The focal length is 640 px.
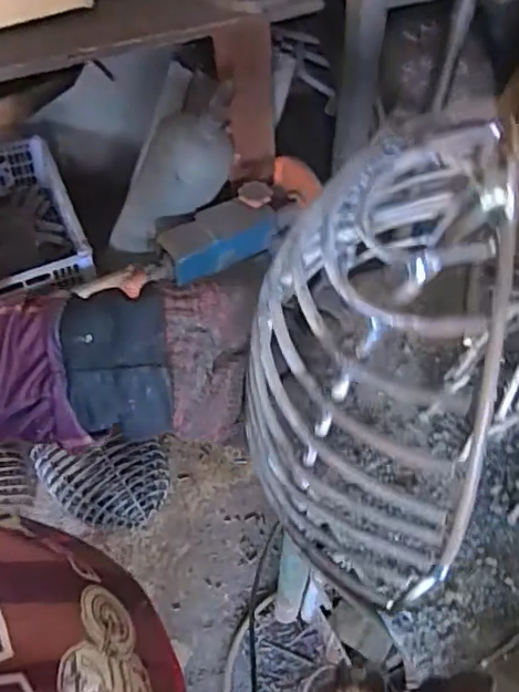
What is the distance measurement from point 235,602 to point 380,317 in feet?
3.877

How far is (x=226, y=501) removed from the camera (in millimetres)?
1418

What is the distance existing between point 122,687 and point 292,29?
148.8 cm

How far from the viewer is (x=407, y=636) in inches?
16.48

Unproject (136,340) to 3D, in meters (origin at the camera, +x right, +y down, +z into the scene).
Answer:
(-0.062, 0.000, 0.339)

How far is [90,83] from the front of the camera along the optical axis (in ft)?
5.906

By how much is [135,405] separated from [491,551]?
0.957 feet

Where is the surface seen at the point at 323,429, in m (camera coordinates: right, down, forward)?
(0.027, 0.036, 0.263)

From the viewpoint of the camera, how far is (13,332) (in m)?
0.350

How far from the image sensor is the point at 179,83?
1393 millimetres

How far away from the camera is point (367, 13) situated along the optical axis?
1154 mm

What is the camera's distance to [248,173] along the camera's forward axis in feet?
4.737

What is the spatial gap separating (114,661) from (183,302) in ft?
0.621

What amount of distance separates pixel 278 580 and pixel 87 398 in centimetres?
106.7

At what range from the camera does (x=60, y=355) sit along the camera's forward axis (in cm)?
34.0

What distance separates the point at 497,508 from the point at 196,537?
38.98 inches

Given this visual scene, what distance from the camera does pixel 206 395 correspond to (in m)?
0.353

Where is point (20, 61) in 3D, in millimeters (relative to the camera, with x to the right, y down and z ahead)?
(-360, -424, 1075)
